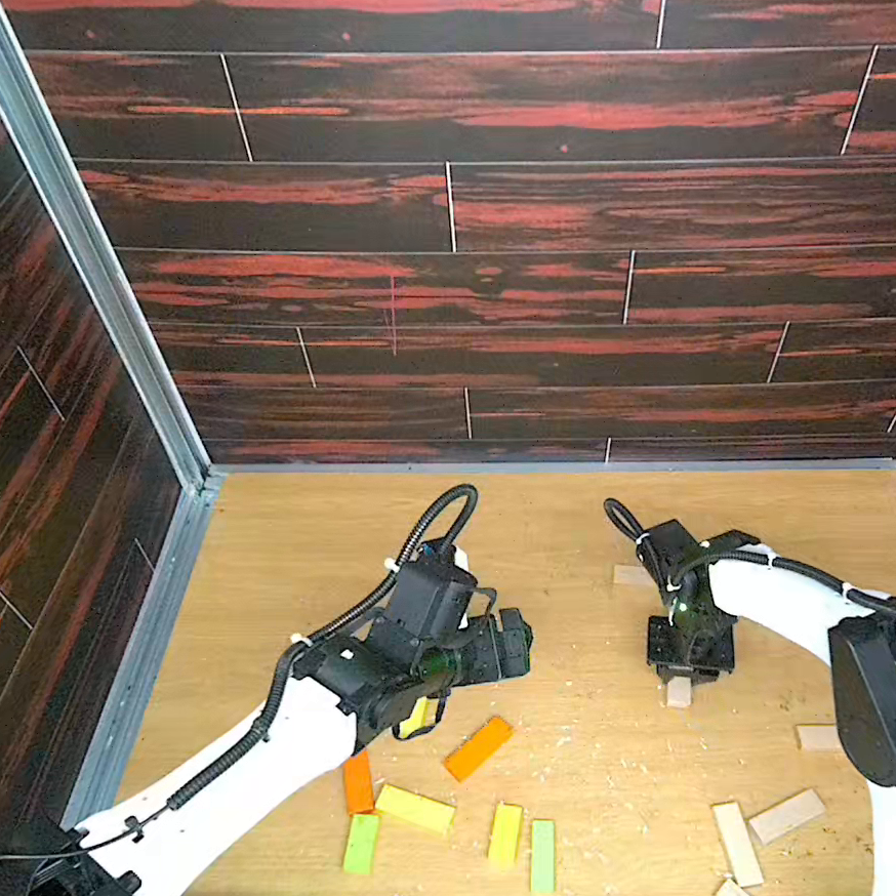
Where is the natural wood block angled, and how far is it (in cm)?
(780, 815), 86.3 cm
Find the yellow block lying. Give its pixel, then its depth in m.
(408, 806), 0.874 m
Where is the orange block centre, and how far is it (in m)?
(477, 744), 0.926 m
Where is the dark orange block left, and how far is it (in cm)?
(359, 778), 89.2 cm
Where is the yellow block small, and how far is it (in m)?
(505, 830), 0.848 m
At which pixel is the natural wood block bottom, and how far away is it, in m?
(733, 894), 0.805 m
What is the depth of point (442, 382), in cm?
110.5
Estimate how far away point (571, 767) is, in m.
0.912
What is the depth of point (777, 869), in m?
0.837
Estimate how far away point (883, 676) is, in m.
0.543
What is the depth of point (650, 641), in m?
0.897
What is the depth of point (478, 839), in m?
0.854
